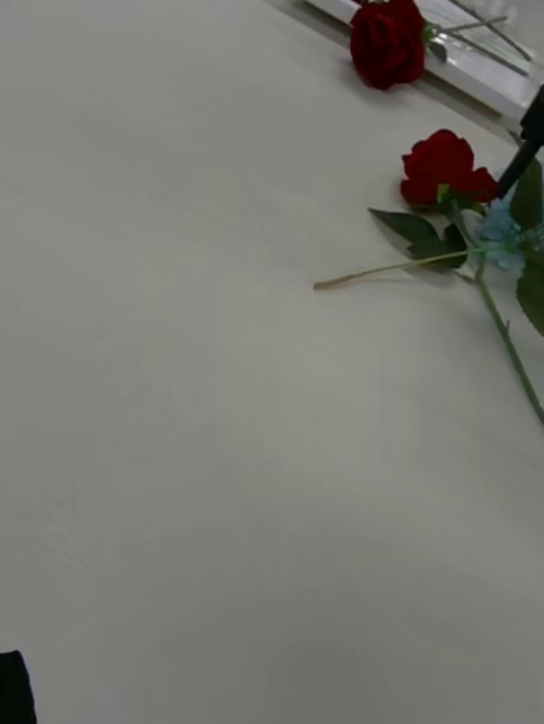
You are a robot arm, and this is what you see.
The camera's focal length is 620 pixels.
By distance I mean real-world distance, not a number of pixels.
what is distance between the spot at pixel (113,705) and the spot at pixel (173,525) Close to 9.9 cm.
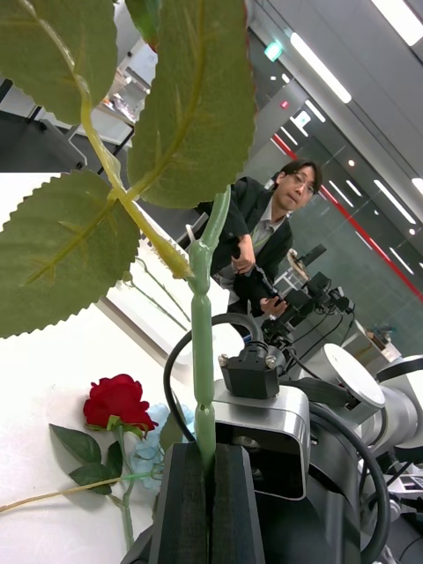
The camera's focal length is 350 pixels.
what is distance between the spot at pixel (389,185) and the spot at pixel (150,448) Close to 490.0 cm.
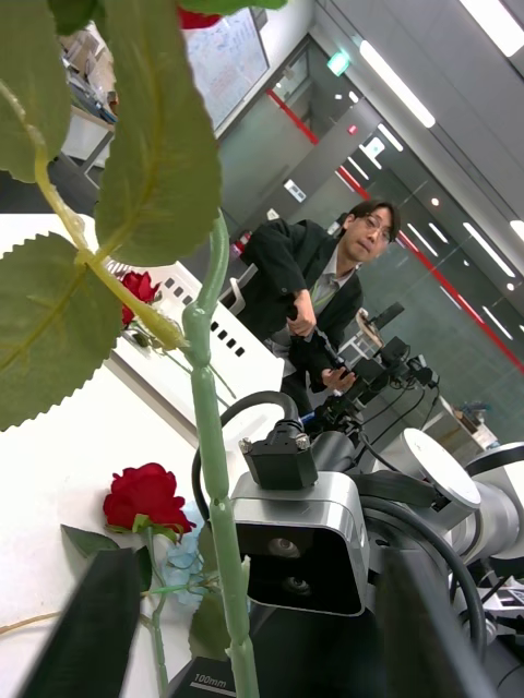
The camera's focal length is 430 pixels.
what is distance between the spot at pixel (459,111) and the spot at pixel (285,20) Close to 199.7 cm.
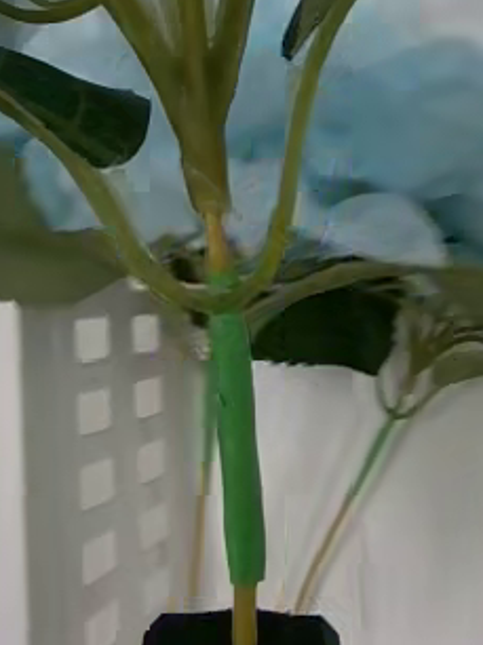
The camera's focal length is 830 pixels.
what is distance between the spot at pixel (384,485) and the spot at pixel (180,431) Close to 8.8 cm.
